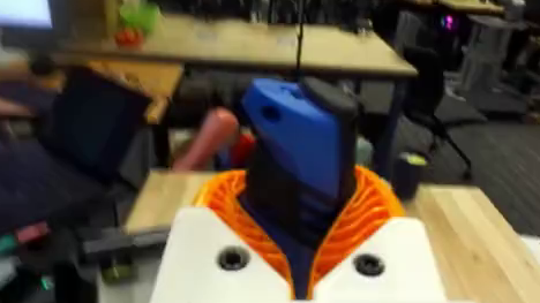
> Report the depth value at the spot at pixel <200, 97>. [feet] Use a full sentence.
The spot at pixel <200, 97> lies at roughly 8.1 ft from the camera.
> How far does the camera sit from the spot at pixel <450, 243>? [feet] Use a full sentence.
Looking through the camera, the spot at pixel <450, 243> is about 2.5 ft away.
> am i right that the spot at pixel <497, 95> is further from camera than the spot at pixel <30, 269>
Yes
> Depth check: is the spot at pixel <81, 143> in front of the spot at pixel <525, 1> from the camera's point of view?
Yes
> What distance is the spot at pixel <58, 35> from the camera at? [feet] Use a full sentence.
From the viewpoint of this photo, the spot at pixel <58, 35> is 7.0 ft away.
